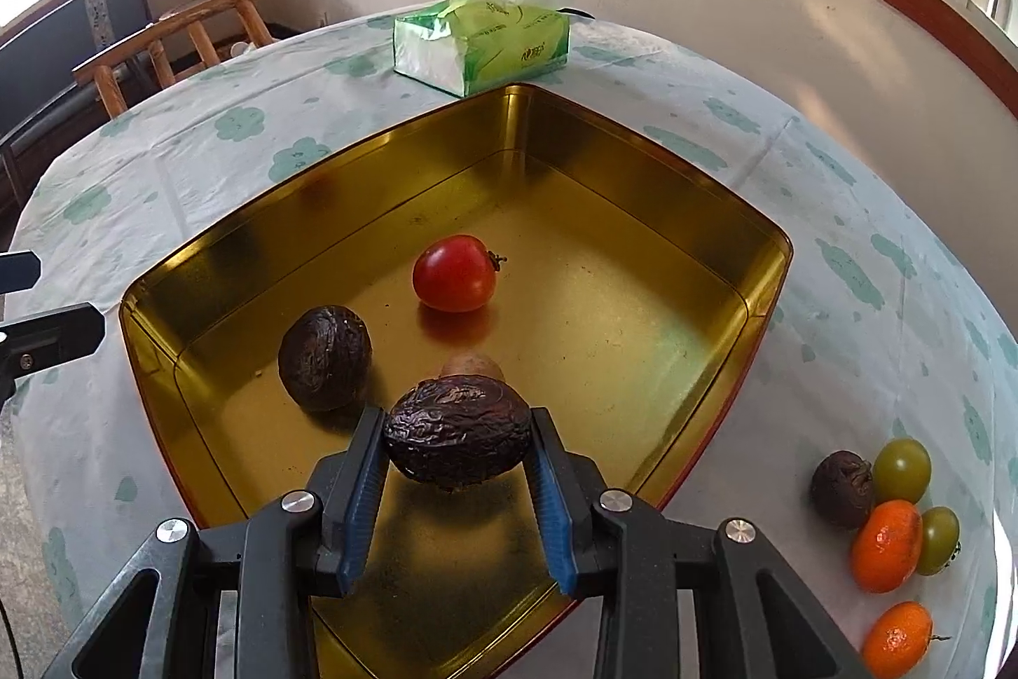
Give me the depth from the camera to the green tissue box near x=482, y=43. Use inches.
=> Around 10.9 inches.
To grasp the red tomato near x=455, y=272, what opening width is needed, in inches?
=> Around 1.3 inches.
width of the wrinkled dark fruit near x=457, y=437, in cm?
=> Around 3.6 centimeters.
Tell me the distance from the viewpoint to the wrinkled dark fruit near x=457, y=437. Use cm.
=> Around 10.1 centimeters.
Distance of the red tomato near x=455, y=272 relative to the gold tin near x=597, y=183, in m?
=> Around 0.114 meters.
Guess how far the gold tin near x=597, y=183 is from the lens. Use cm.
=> Around 22.6 centimeters.
